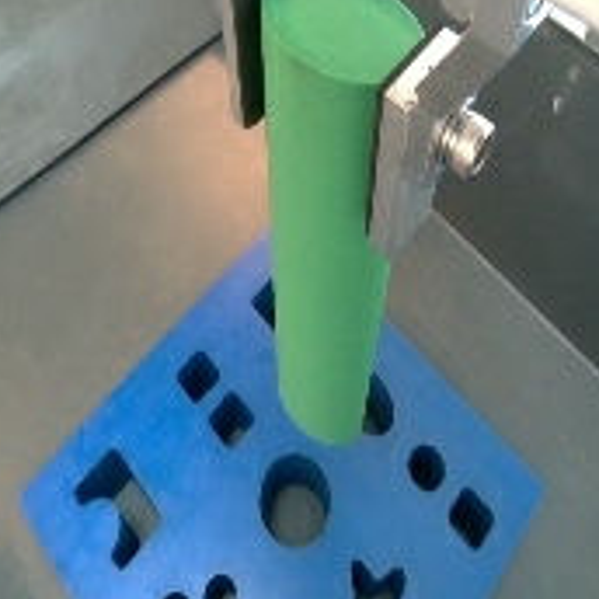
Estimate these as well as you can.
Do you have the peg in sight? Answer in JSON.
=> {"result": true}
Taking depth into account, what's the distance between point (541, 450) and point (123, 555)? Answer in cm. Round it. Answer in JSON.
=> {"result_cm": 29}
